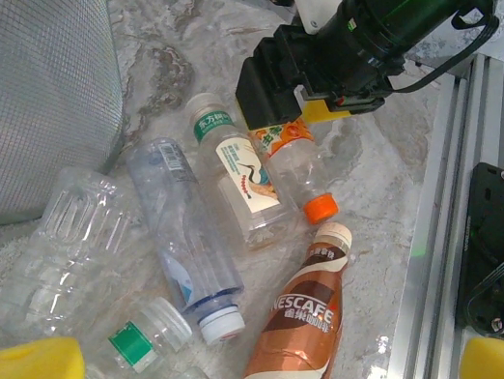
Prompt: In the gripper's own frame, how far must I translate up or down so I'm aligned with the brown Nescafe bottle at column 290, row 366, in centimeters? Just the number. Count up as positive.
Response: -12.5

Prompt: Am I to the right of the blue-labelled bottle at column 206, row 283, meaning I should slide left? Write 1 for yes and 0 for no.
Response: 1

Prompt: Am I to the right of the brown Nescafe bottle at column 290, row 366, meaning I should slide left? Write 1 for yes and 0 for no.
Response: 0

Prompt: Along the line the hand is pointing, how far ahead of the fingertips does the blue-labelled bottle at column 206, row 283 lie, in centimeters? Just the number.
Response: 16.6

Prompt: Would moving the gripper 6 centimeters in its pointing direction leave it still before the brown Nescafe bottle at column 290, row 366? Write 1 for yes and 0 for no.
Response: 1

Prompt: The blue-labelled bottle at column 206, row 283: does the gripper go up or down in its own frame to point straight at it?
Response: down

